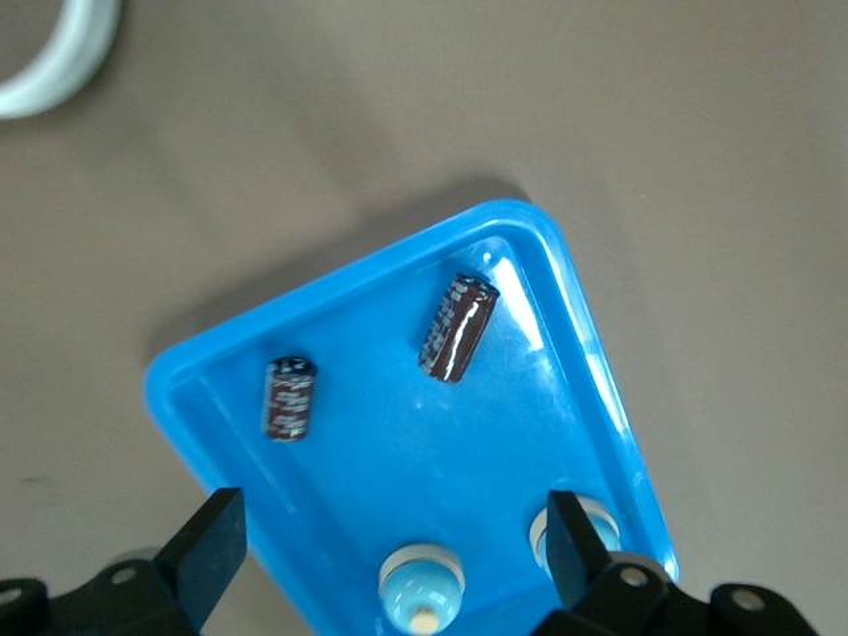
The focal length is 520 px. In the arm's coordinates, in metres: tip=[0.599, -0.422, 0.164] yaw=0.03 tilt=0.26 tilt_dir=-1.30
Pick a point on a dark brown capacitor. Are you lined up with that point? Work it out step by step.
Dark brown capacitor: pixel (467, 308)
Going straight down, the gripper lands at: (394, 334)
Error right in the picture ≈ 0.042 m
Error up in the picture ≈ 0.025 m
Picture right, in the arm's axes = (cos(yaw), sin(yaw)) = (cos(0.03), sin(0.03)) = (1.000, 0.030)
Picture up, in the arm's axes = (-sin(yaw), cos(yaw)) = (-0.030, 1.000)
Move = error right · picture right + error up · picture up = 0.042 · (1.000, 0.030) + 0.025 · (-0.030, 1.000) = (0.041, 0.026) m
Goal = tip + move = (0.599, -0.422) + (0.041, 0.026) = (0.640, -0.396) m
Distance to move = √(0.041² + 0.026²) = 0.049 m
Lined up (within 0.02 m)? 0.049 ≥ 0.02, so no
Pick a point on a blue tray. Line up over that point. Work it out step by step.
Blue tray: pixel (411, 457)
Going straight down, the gripper lands at: (394, 334)
Error right in the picture ≈ 0.008 m
Error up in the picture ≈ -0.092 m
Picture right, in the arm's axes = (cos(yaw), sin(yaw)) = (cos(0.03), sin(0.03)) = (1.000, 0.030)
Picture up, in the arm's axes = (-sin(yaw), cos(yaw)) = (-0.030, 1.000)
Move = error right · picture right + error up · picture up = 0.008 · (1.000, 0.030) + (-0.092) · (-0.030, 1.000) = (0.011, -0.092) m
Goal = tip + move = (0.599, -0.422) + (0.011, -0.092) = (0.610, -0.514) m
Distance to move = √(0.011² + (-0.092)²) = 0.093 m
Lined up already (within 0.02 m)? 0.093 ≥ 0.02, so no
